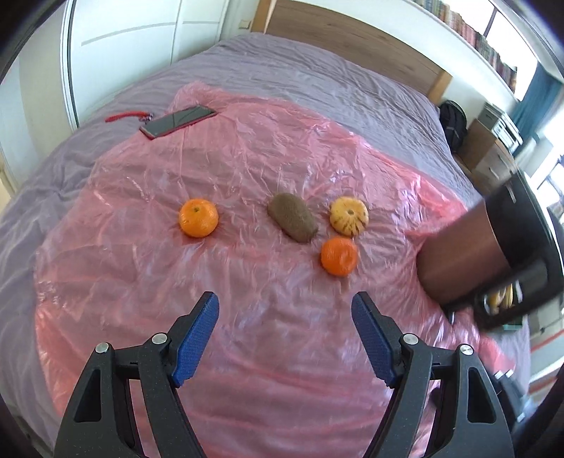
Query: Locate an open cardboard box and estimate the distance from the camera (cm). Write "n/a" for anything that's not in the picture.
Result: n/a
Query: Locate a brown kiwi with one point. Write "n/a" for anything that's not in the picture.
Result: column 292, row 217
Query: Point to a phone, then give the depth in cm. Write "n/a" for anything that's not in the picture.
Result: column 178, row 122, 35.3cm
Query: Point to a pink plastic sheet. Write "n/a" for anything that's not in the picture.
Result: column 247, row 159
